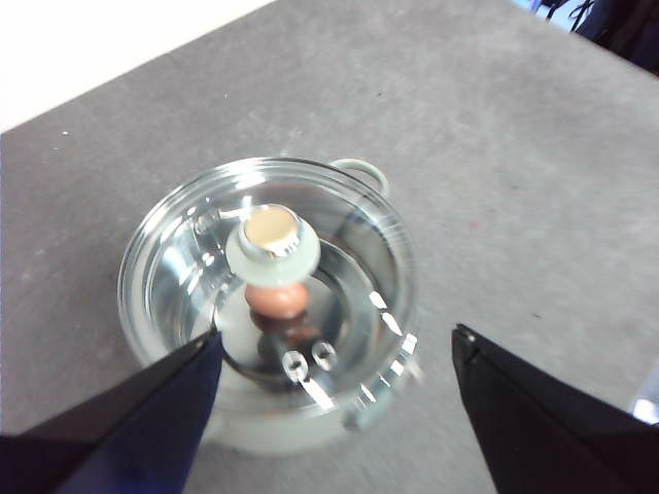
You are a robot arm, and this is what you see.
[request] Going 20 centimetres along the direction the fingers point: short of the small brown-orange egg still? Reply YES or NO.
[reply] YES
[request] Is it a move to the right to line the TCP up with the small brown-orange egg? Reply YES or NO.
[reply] NO
